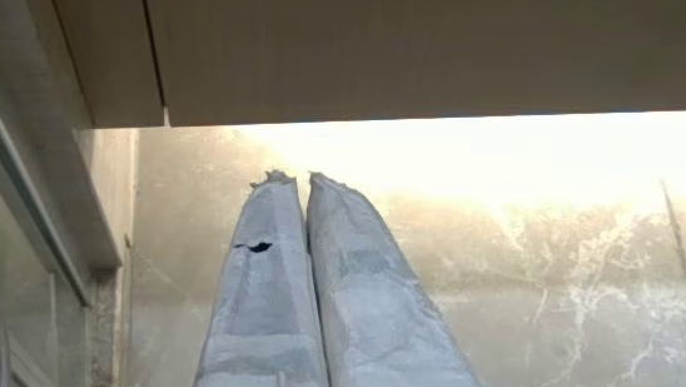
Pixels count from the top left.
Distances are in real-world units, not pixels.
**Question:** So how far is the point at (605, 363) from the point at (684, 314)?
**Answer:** About 9.9 cm

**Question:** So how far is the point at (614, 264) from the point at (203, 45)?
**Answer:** About 49.9 cm

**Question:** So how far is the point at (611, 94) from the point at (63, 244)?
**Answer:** About 43.2 cm

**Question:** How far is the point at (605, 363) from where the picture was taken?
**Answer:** About 79.2 cm

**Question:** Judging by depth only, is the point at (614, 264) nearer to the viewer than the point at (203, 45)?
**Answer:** No

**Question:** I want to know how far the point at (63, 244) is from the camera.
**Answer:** About 60.1 cm

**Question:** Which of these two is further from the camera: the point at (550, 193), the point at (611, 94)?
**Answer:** The point at (550, 193)

